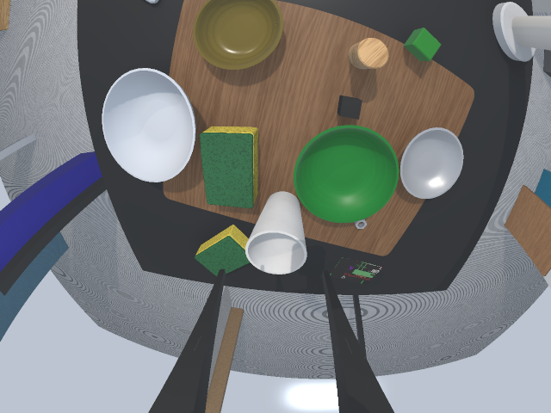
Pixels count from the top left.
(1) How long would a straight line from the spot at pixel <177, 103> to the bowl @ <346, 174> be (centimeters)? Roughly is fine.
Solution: About 24 cm, straight-line.
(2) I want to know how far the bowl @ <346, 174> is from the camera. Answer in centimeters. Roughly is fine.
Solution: The camera is 29 cm from the bowl @ <346, 174>.
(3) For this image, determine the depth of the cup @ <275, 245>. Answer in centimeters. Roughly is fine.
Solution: 30 cm, roughly.
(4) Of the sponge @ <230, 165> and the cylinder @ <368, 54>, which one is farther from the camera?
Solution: The more distant is the sponge.
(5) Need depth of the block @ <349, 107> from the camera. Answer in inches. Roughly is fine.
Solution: 9 in, roughly.
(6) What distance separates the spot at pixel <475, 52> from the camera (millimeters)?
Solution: Looks like 166 mm.
